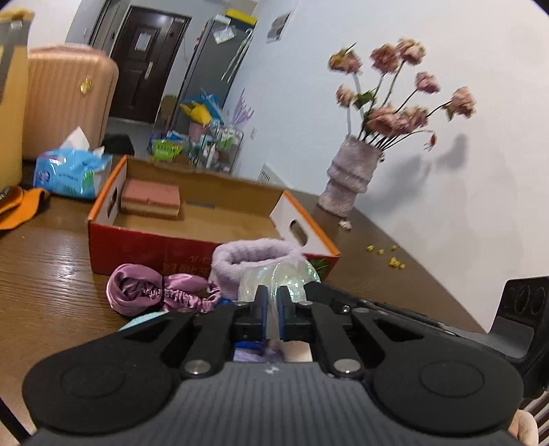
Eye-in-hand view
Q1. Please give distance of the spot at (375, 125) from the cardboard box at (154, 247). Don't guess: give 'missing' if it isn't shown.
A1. 20.7 in

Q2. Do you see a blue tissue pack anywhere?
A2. yes

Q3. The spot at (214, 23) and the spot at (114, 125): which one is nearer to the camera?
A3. the spot at (214, 23)

